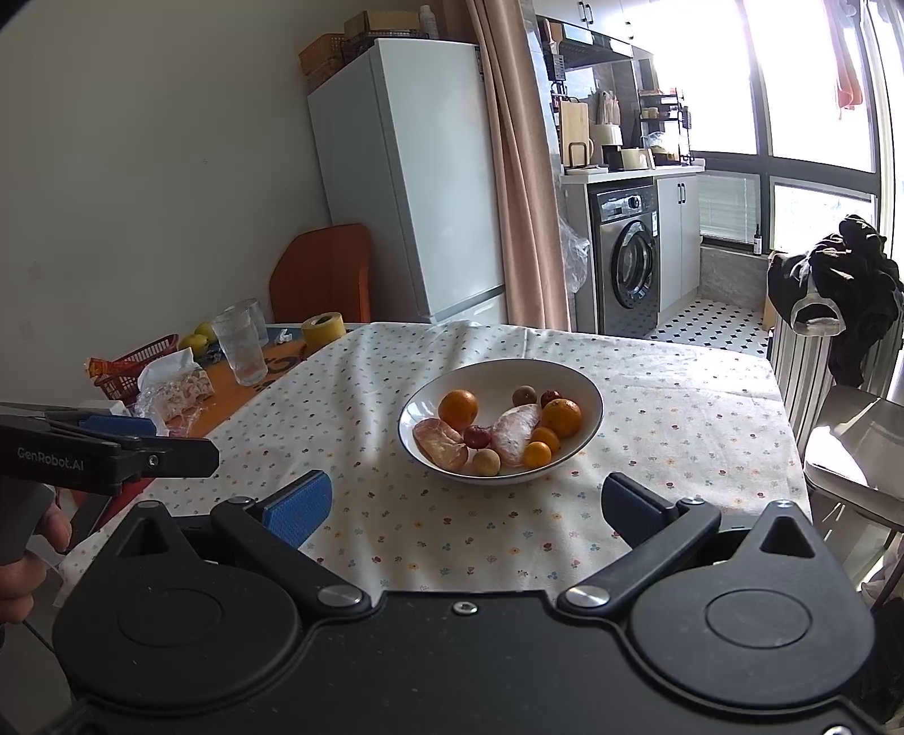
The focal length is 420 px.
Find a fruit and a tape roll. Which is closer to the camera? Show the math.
Fruit: at (563, 417), depth ≈ 39.9 cm
Tape roll: at (321, 330), depth ≈ 73.1 cm
Depths: 39.9 < 73.1
Closer: fruit
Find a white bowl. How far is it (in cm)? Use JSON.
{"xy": [491, 381], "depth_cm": 49.9}
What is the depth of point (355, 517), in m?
0.360
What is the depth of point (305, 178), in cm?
138.7
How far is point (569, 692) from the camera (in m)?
0.038
